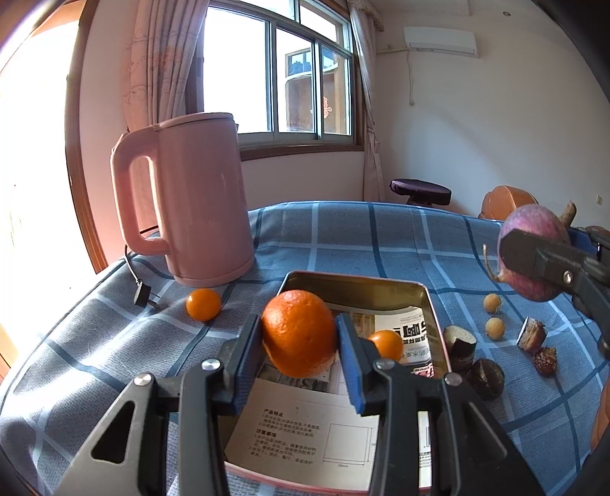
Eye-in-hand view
From the camera's view, which side of the pink kettle should I push, left or right, to slide it away from the small orange fruit at pixel (299, 331)?

right

Suppose I mirror this picture across its horizontal axis. Would the pink kettle then appear on the left or right?

left

Ranking the objects by how close they appear to the image's bottom edge, closest first, does the pink kettle rank above the small orange fruit at pixel (299, 331)?

no

